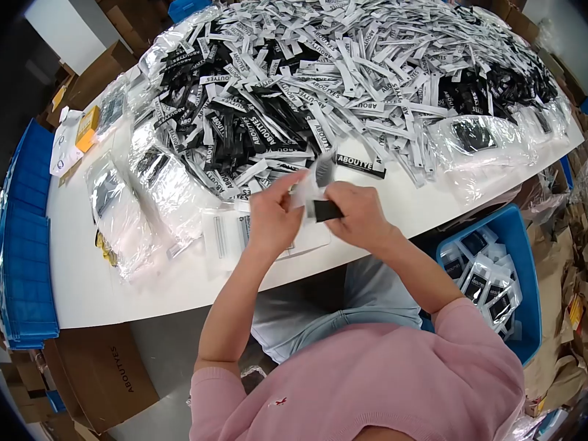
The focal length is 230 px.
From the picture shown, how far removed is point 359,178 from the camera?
1.512ft

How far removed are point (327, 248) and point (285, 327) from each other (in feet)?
0.775

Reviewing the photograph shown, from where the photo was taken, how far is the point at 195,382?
0.229m

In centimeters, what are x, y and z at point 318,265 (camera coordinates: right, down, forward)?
(4.5, 8.4, 41.4)

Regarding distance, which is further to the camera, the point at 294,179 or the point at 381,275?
the point at 381,275

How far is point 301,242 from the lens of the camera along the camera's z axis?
0.435 meters

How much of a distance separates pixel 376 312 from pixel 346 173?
327 millimetres

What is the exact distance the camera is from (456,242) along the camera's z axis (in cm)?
62.4

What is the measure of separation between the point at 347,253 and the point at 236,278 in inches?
8.88

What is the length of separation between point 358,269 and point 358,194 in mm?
335

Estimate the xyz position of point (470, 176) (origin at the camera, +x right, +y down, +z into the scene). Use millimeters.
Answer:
(404, -101, 393)

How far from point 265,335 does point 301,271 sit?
247mm

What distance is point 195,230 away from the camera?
442 millimetres

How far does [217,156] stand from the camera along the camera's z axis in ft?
1.522

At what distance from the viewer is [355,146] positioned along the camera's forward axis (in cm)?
46.9

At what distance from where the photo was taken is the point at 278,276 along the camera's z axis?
1.343ft

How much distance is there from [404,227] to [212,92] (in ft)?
1.832

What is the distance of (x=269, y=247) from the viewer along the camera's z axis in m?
0.280

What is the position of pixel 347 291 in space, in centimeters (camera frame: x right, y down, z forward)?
(14.2, 19.2, 57.6)

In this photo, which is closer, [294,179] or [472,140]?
[294,179]
